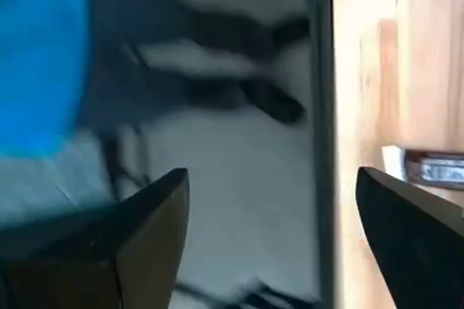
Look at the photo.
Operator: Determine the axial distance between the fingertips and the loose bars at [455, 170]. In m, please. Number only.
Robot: 0.107
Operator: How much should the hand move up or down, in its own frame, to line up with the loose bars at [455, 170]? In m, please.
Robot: down 0.054
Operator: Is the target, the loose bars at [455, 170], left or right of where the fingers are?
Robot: right
